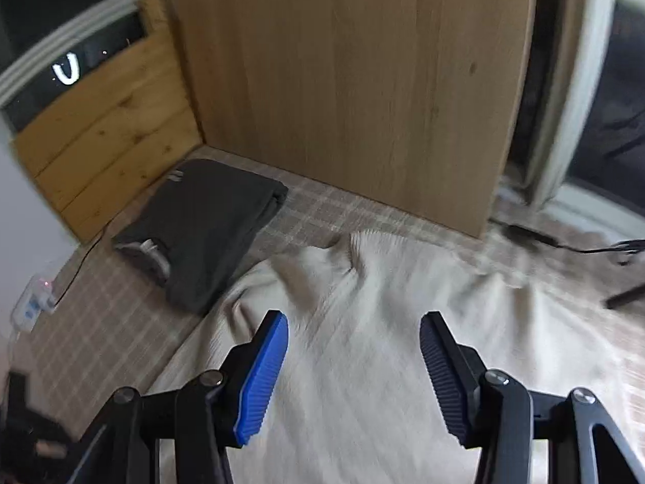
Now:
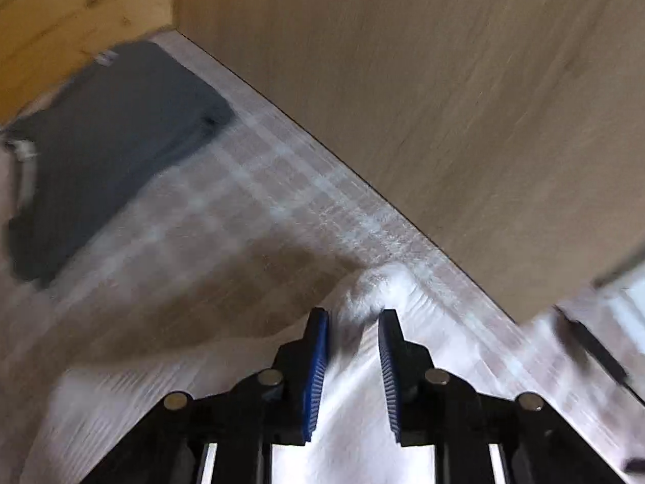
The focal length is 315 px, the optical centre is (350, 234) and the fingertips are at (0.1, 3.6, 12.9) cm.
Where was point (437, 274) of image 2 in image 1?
[423, 229]
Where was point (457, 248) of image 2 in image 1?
[427, 212]
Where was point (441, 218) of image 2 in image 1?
[413, 201]
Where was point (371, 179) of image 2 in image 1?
[374, 197]
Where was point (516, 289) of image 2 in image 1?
[462, 217]
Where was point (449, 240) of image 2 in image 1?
[422, 210]
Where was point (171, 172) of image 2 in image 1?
[266, 229]
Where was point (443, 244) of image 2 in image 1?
[421, 213]
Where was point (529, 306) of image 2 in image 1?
[475, 225]
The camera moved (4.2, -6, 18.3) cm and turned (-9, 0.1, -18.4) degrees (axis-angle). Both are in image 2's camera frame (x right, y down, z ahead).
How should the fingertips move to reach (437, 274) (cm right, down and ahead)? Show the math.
In image 1: (423, 229)
Lens distortion: small
With the camera's turn undone = (423, 229) rotated by (9, -0.1, 18.4) degrees = (429, 203)
Disparity in y = 203 - 274 = -71 px
Pixels from centre = 203 - 234 = -31 px
Depth = (focal length · move down - pixels from centre · move ahead) / disparity = (315 · (-6) - (-31) · 18.3) / (-71) = (-1890 - (-567.3)) / (-71) = -1322.7 / (-71) = 18.6 cm
Right of the camera ≈ 5.3 cm
Down from the camera ≈ 2.4 cm
Offset = (right, down, depth) - fingertips = (5.3, 2.4, 18.6) - (0.1, 3.6, 12.9) = (5.2, -1.2, 5.7) cm
Would the fingertips close on that exact spot? no
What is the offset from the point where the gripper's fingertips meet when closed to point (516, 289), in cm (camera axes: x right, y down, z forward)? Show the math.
In image 1: (462, 217)
Lens distortion: significant, but it mostly cancels in the depth
With the camera's turn undone = (462, 217) rotated by (9, -0.1, 18.4) degrees = (470, 204)
Disparity in y = 204 - 289 = -85 px
Pixels from centre = 204 - 234 = -30 px
Depth = (focal length · move down - pixels from centre · move ahead) / disparity = (315 · (-6) - (-30) · 18.3) / (-85) = (-1890 - (-549)) / (-85) = -1341 / (-85) = 15.8 cm
Right of the camera ≈ 9.3 cm
Down from the camera ≈ 3.1 cm
Offset = (right, down, depth) - fingertips = (9.3, 3.1, 15.8) - (0.1, 3.6, 12.9) = (9.2, -0.5, 2.9) cm
Would the fingertips close on that exact spot? no
